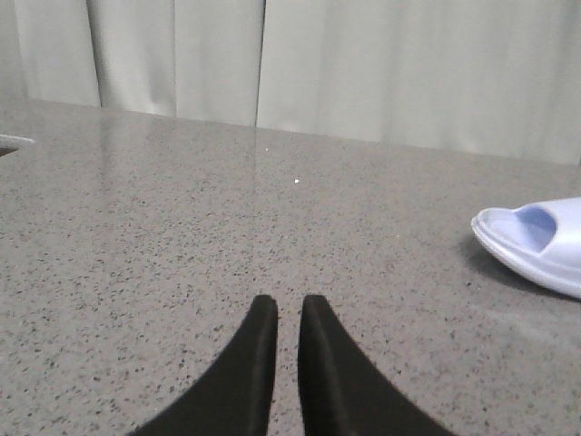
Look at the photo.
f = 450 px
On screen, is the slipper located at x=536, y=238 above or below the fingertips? Above.
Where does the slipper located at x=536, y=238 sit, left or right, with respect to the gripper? right
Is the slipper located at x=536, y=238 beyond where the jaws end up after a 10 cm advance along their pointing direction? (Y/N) Y.
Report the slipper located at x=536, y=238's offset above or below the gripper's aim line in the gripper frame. Down: 6.6 cm.
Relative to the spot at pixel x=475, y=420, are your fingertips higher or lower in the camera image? Higher.
